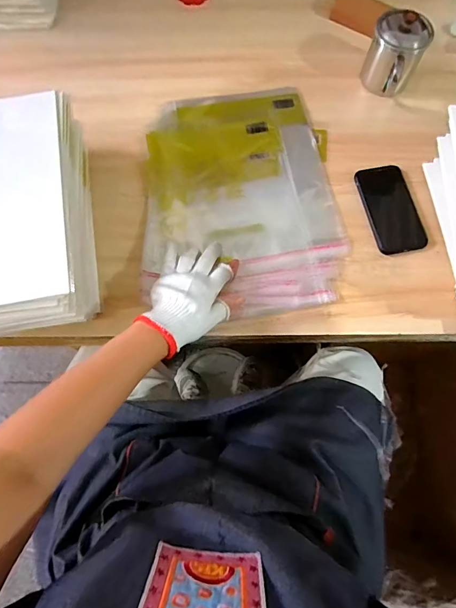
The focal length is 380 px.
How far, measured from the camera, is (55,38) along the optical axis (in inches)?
27.37

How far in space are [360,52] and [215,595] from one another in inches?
32.09

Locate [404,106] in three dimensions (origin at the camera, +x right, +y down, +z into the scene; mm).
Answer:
(309, -345, 652)

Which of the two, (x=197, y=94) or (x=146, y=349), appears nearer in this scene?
(x=146, y=349)

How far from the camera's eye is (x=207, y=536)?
12.68 inches

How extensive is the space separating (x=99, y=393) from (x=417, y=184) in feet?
1.824

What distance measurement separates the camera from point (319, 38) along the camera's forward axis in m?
0.688

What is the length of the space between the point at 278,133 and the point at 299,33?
0.238 meters

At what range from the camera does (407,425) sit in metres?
1.236

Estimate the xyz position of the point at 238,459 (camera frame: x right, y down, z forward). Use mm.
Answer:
(15, 228, 552)

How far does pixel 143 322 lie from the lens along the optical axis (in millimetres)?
434

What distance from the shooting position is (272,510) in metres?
0.422

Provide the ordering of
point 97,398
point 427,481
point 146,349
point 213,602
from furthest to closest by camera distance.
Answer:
point 427,481
point 146,349
point 97,398
point 213,602

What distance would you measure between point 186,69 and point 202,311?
1.568 feet

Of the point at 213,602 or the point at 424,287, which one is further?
the point at 424,287

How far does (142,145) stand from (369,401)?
54.8 cm

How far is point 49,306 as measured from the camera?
1.405ft

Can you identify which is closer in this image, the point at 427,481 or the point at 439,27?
the point at 439,27

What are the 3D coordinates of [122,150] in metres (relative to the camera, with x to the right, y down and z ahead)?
(-0.168, -0.243, 0.604)

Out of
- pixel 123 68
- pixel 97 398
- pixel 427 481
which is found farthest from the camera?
pixel 427 481

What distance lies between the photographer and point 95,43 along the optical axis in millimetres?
691

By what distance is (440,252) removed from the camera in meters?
0.561

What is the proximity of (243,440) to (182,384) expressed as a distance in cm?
45.6
